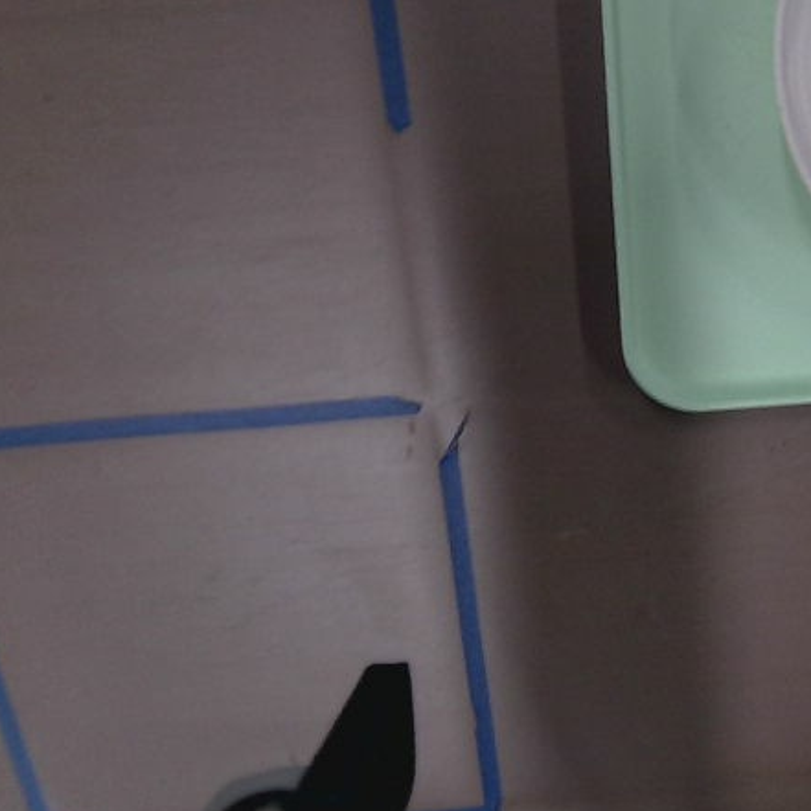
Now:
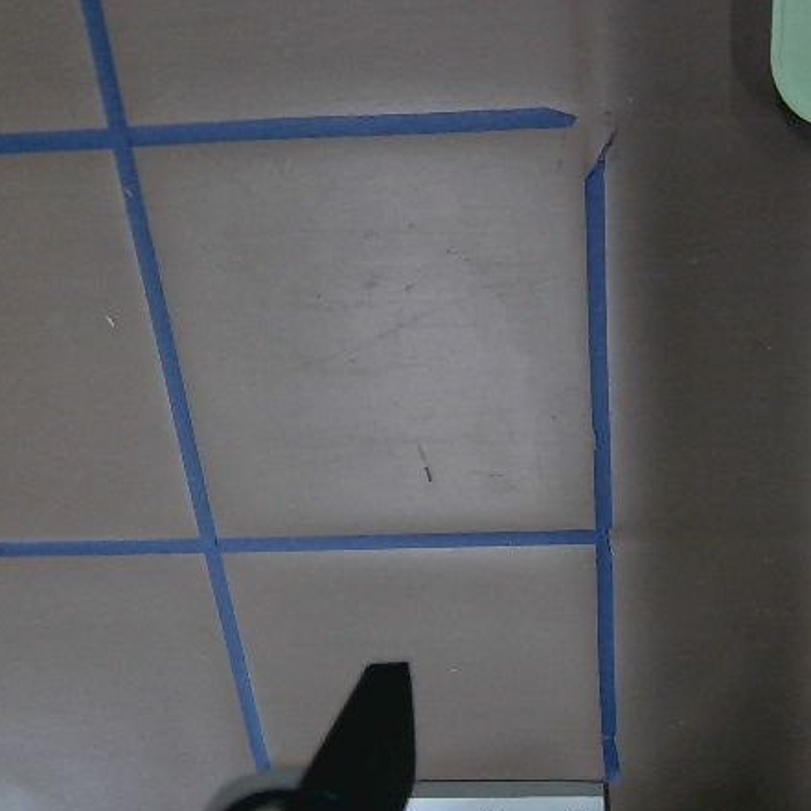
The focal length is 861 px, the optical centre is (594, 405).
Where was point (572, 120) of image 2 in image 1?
[419, 408]
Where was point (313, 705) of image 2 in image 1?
out of view
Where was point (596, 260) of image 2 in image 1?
[458, 542]
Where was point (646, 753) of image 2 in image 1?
out of view
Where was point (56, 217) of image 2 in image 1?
out of view
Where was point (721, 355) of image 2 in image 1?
[600, 626]
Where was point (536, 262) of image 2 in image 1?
[392, 547]
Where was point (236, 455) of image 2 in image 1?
[77, 755]
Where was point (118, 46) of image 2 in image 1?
out of view
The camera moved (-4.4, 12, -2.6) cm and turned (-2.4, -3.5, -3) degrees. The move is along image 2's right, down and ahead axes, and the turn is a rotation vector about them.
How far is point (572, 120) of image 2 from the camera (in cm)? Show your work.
Match in image 1: (419, 408)
Lens distortion: small
With the camera's turn undone = (419, 408) rotated by (2.4, 3.5, 3) degrees = (474, 364)
Disparity in y = 364 - 120 = 244 px
Pixels from centre = 364 - 405 = -41 px
Depth = (focal length * move down - pixels from centre * move ahead) / disparity = (861 * 12 - (-41) * (-2.6)) / 244 = (10332 - 106.6) / 244 = 10225.4 / 244 = 41.9 cm
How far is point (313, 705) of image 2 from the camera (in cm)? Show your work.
Match in image 1: out of view, so can't triangulate
Depth by eye ≈ 55.6 cm
